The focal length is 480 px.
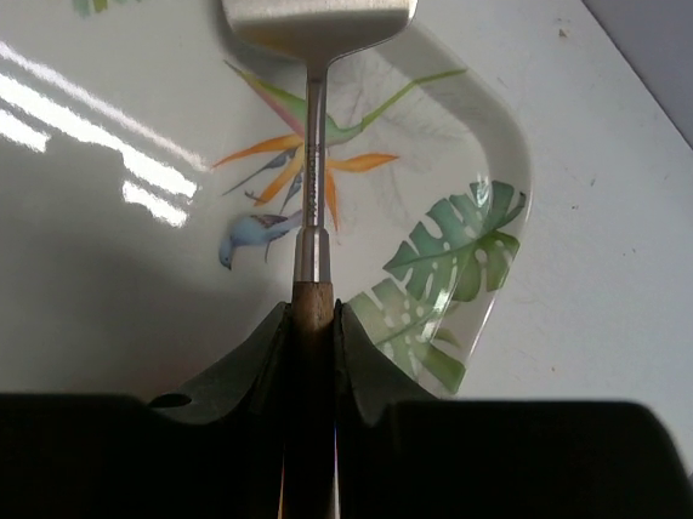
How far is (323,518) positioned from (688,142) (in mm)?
330

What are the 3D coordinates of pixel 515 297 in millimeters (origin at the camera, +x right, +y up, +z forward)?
(88, -20, 251)

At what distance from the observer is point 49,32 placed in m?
0.130

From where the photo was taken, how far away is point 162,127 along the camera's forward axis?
14.9 cm

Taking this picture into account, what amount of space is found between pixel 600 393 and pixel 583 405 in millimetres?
314

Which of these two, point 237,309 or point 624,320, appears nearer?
point 237,309

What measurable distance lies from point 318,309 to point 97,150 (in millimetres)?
85

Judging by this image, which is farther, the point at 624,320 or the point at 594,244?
the point at 624,320

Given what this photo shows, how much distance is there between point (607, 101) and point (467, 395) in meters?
0.178

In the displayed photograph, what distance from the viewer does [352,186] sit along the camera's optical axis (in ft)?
0.613

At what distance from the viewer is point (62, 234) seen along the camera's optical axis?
13.9cm

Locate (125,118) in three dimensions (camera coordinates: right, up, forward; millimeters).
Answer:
(-68, 43, 143)

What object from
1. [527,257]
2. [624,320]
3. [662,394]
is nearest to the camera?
[527,257]

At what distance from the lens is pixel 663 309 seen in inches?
12.79

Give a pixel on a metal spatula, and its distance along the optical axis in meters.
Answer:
(316, 5), 0.132 meters

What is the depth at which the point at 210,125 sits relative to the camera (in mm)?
156

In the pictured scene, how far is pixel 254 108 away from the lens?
0.163 m

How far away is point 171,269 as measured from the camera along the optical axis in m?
0.157
